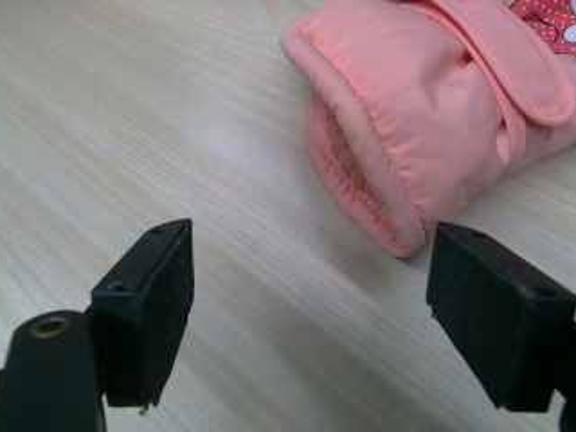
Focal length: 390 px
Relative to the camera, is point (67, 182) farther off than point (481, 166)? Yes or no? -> Yes.
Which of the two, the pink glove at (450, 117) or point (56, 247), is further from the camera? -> Point (56, 247).
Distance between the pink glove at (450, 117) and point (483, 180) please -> 2.3 centimeters.
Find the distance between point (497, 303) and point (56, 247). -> 14.9 centimeters.
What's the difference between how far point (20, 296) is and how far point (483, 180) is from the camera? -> 2.3 centimeters.
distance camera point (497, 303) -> 7.4 centimeters.
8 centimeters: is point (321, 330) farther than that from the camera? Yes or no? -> Yes.
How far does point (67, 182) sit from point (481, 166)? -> 15.4 centimeters.
